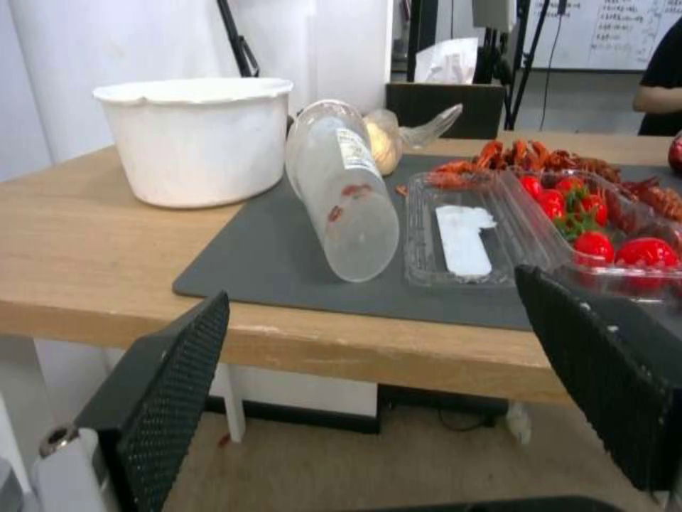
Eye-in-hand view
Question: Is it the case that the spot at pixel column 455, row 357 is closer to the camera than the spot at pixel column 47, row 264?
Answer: yes

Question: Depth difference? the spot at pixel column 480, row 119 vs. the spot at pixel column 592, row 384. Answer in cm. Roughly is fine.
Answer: 59

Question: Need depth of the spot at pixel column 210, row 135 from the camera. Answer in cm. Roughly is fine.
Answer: 35

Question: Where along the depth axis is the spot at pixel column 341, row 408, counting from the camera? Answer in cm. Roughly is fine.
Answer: 113

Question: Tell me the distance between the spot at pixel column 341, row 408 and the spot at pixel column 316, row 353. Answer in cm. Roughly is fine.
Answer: 96

